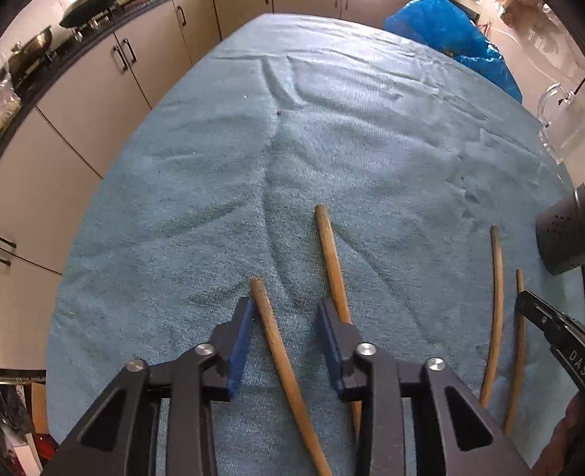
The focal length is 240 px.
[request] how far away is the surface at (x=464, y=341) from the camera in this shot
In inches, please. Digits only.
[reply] 4.6
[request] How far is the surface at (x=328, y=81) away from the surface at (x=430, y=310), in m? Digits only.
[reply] 0.224
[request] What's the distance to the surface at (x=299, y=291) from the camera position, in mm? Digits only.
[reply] 130
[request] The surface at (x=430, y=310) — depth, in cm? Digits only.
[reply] 12.6
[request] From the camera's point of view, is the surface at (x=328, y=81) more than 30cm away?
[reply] no
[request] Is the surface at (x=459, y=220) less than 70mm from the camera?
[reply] no
